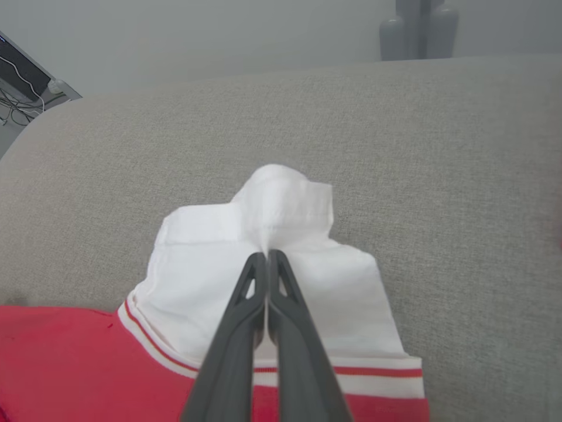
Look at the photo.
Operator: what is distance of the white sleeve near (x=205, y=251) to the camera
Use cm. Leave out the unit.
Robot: 12
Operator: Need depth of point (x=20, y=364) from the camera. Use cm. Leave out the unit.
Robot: 20
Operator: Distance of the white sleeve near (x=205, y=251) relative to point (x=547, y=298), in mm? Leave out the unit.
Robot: 171
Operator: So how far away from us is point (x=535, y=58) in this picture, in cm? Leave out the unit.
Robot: 23
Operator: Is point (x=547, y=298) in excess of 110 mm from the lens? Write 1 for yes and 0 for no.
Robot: 1
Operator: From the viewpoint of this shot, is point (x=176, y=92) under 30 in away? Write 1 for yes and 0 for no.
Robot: 1
